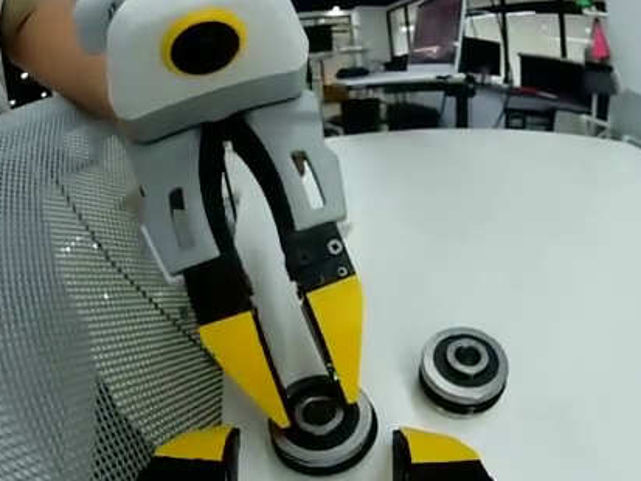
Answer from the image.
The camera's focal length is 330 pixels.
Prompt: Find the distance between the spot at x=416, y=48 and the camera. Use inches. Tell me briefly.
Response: Looks like 30.5 in.

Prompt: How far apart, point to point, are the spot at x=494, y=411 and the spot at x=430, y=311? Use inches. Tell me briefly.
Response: Roughly 3.0 in.

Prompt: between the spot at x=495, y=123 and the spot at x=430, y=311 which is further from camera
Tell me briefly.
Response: The farther one is the spot at x=495, y=123.

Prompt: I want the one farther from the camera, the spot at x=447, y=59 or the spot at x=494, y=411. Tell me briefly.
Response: It's the spot at x=447, y=59.

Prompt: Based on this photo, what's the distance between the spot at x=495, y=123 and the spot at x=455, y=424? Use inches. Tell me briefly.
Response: roughly 80.1 in

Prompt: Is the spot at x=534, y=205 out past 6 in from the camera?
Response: Yes.

